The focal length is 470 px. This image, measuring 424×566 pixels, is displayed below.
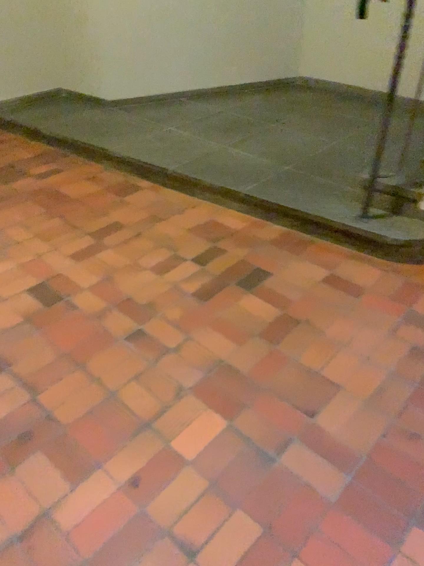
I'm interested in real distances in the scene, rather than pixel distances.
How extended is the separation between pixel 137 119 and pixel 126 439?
2885 mm

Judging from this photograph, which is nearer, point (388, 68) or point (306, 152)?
point (306, 152)

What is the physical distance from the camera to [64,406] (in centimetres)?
169

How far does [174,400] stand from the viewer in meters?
1.72

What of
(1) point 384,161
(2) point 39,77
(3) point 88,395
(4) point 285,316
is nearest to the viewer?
(3) point 88,395

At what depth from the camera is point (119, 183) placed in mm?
3170

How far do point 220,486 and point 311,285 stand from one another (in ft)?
3.65

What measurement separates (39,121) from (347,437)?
3408mm

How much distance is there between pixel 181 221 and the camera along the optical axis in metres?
2.77

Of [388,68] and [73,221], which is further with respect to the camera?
[388,68]

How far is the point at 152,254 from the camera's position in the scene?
249cm

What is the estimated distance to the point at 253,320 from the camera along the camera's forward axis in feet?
6.77

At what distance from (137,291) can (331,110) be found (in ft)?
8.78

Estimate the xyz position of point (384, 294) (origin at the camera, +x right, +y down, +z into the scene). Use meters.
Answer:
(0.82, 0.08, 2.20)

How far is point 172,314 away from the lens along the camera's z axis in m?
2.11

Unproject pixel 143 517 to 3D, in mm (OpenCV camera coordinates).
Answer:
(-198, 703, 1369)

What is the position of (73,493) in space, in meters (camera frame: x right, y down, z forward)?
(-0.42, 0.66, 1.43)

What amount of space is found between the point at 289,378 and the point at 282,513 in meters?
0.53

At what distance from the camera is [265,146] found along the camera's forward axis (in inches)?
130

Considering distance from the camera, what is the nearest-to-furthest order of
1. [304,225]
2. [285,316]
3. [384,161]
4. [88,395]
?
[88,395]
[285,316]
[304,225]
[384,161]

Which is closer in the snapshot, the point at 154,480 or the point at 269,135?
the point at 154,480

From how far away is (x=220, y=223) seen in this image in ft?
9.02

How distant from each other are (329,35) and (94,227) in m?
2.92
